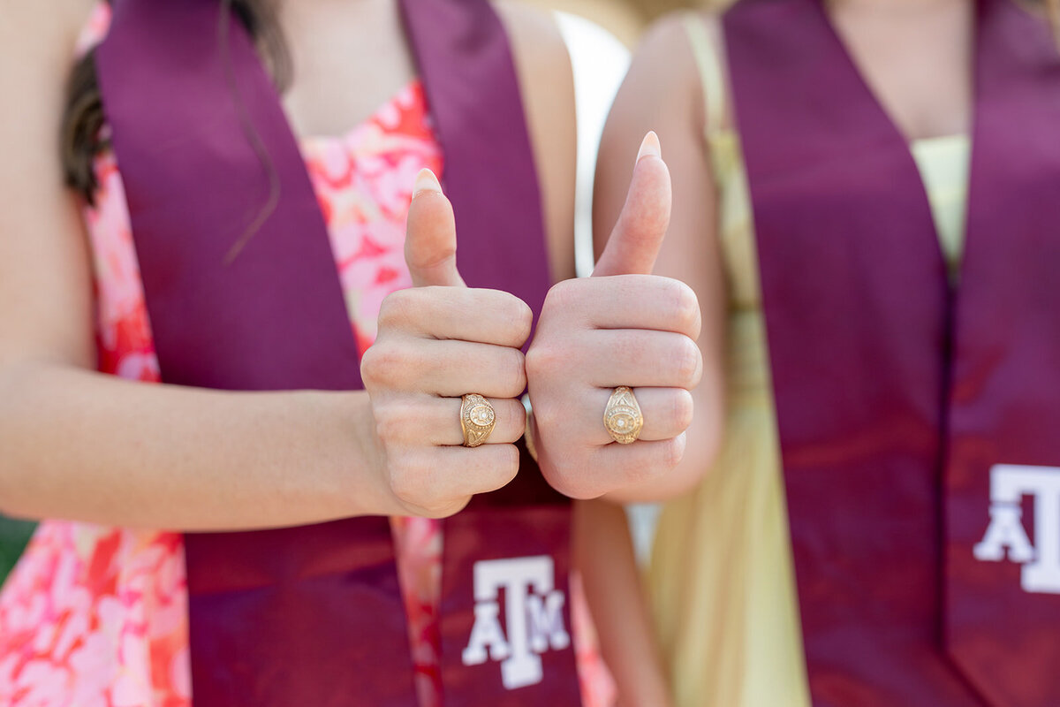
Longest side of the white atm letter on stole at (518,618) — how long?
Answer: 7.3 centimeters
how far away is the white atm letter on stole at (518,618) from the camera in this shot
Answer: 60.3 centimeters
